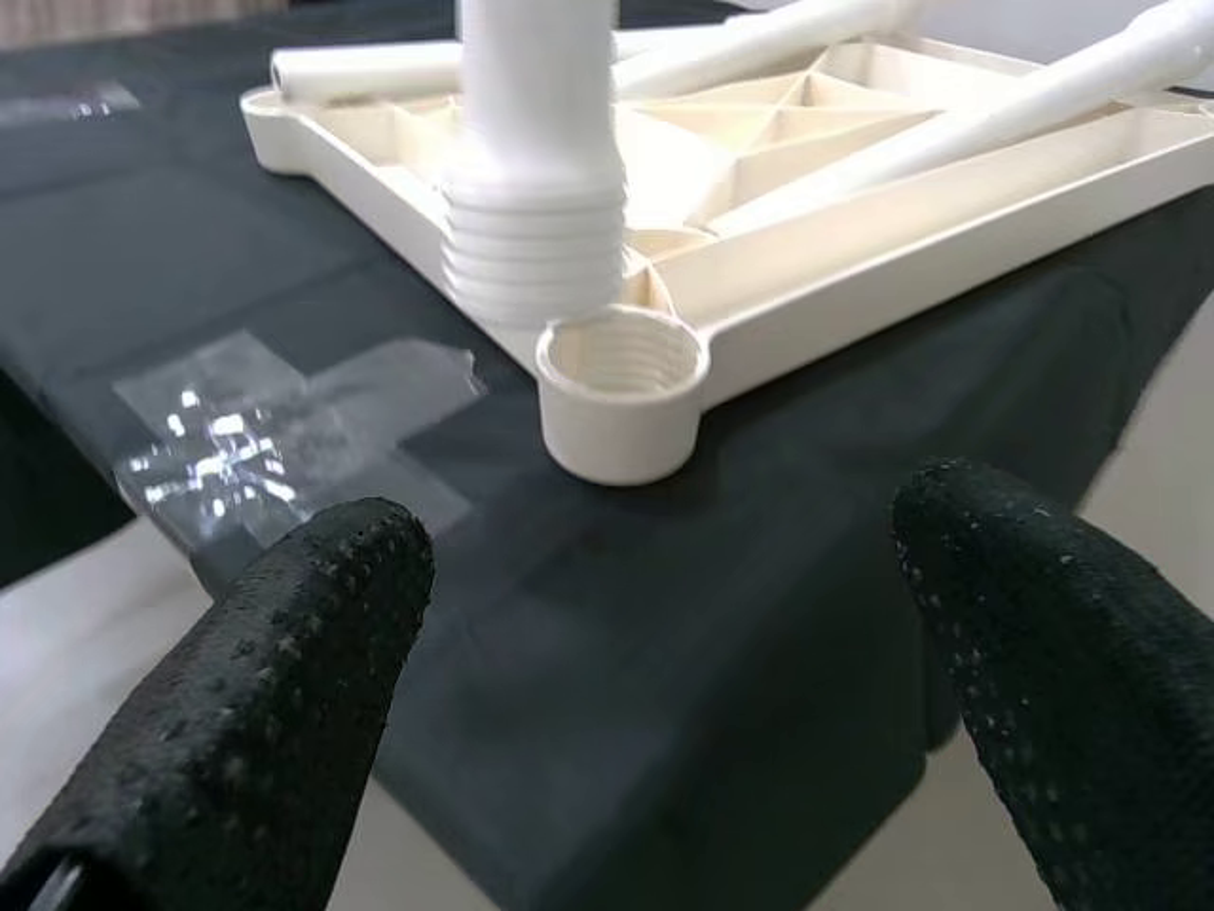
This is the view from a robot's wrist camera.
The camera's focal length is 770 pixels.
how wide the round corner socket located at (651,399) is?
4.9 centimeters
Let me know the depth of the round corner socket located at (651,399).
22.8 centimeters
